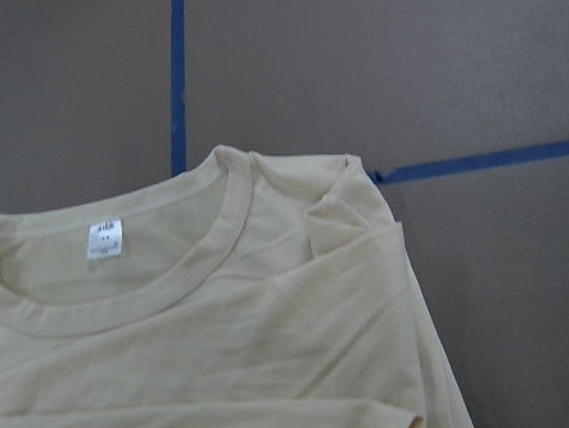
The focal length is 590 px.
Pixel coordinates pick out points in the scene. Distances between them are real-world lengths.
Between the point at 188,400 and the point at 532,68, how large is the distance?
0.934 ft

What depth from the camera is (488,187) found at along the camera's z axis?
0.34m

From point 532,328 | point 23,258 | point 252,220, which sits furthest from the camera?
point 23,258

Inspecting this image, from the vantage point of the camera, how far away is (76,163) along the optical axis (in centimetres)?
41.0

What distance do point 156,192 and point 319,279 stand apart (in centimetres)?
12.3

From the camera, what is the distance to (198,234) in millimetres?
365

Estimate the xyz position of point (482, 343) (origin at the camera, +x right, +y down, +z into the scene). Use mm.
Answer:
(104, 68, 309)

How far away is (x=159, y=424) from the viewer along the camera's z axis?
0.33 meters

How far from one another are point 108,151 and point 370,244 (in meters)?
0.19

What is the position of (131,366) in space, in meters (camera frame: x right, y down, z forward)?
(-0.084, 0.084, 0.342)

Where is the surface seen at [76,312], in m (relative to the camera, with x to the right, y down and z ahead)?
(-0.122, 0.058, 0.365)

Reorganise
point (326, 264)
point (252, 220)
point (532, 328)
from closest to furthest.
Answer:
1. point (532, 328)
2. point (326, 264)
3. point (252, 220)

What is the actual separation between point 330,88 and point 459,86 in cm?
8.4

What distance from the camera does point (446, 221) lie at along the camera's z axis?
13.31 inches

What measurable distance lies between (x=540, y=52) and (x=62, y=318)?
33.7 cm

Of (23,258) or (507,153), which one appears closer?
(507,153)

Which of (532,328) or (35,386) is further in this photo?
(35,386)

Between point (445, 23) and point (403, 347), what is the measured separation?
0.22m

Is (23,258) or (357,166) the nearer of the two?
(357,166)

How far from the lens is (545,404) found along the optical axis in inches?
11.51

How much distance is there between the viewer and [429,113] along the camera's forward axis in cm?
36.7

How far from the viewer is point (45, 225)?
0.39m

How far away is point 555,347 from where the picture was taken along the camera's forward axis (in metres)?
0.30
